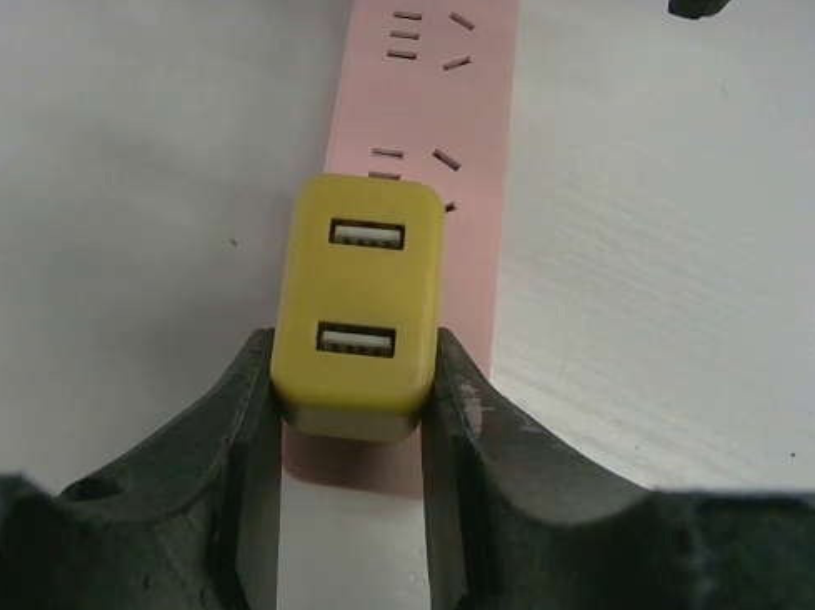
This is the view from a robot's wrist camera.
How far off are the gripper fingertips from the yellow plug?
0.038 m.
